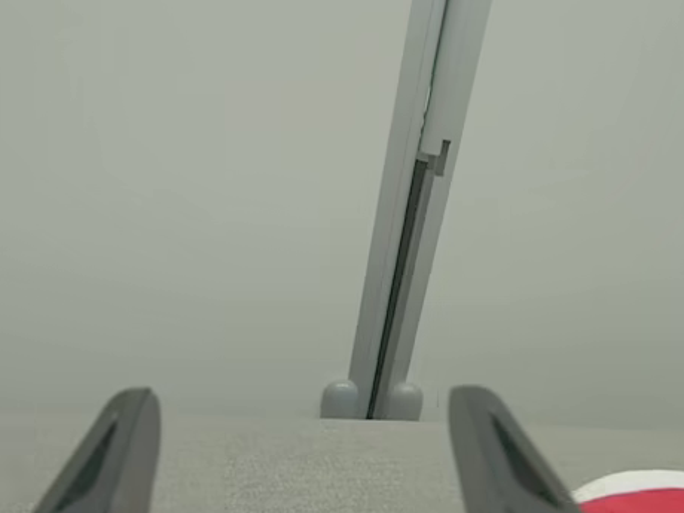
> Less than 430 mm from the camera: is that where the spot at x=434, y=405 is?
no
> What is the distance between the camera and the post located at x=415, y=159?
737 mm
> What is the depth value of the spot at x=552, y=168?
759 mm
> how far is the post located at x=415, y=159 from the spot at x=552, y=168 in real life
141 mm
> Estimate how far from the lens the spot at x=576, y=194 is.
772 mm
> How far away does the spot at x=564, y=11 sit from the point where this was shot?
712 mm
